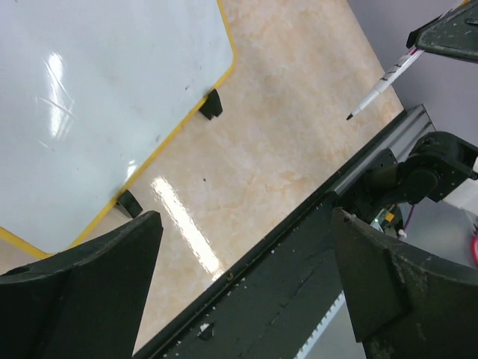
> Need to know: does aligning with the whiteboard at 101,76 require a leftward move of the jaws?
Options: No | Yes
Yes
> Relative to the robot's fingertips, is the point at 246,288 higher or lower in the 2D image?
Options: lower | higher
lower
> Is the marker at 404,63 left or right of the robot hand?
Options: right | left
right
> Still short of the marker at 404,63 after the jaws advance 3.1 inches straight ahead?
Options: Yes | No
Yes
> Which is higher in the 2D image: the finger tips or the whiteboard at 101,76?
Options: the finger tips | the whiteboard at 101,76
the whiteboard at 101,76
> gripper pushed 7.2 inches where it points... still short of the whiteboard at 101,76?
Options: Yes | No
No
